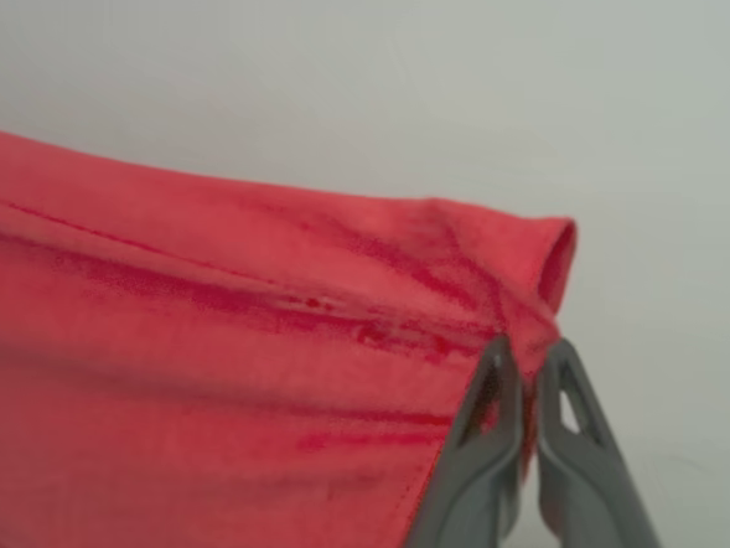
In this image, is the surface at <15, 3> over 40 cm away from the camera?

Nope

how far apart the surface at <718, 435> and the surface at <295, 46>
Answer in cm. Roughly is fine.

They're about 31 cm apart.

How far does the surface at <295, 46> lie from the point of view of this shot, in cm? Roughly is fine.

About 29 cm from the camera.

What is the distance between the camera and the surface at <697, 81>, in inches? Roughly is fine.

Depth: 10 in.

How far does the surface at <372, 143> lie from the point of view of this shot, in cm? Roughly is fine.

The surface at <372, 143> sits about 30 cm away.

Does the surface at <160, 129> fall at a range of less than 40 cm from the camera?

Yep

